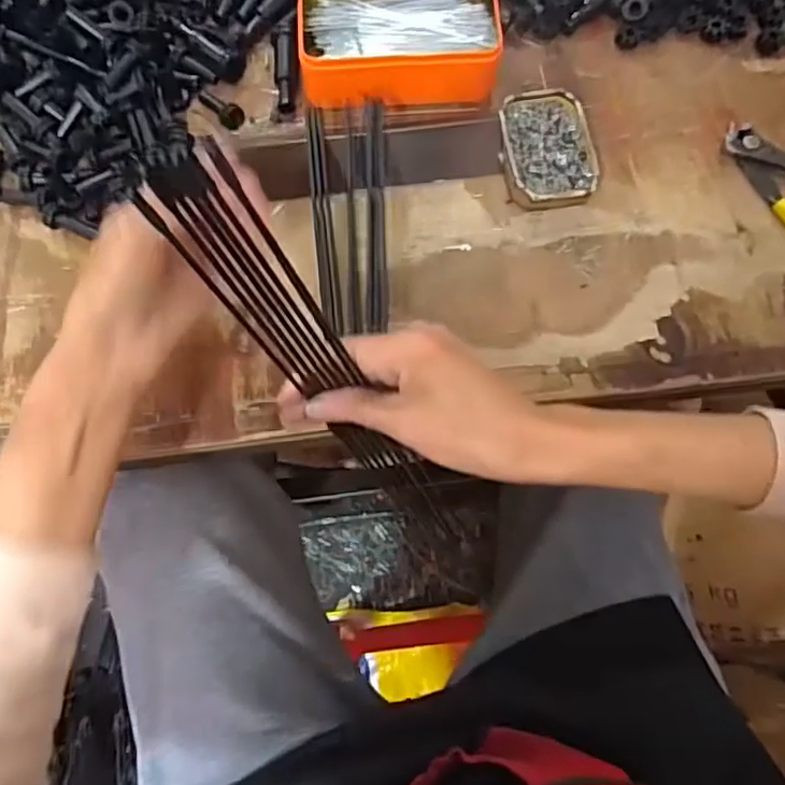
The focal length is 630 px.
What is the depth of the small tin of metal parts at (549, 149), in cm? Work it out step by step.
Edge pixels: (549, 89), (549, 207)
Physical size ≈ 8.5 cm
Size in the image = 207 − 89 = 118 px
Depth = focal length × physical size / size in the image = 630 × 8.5 / 118 = 45.4 cm
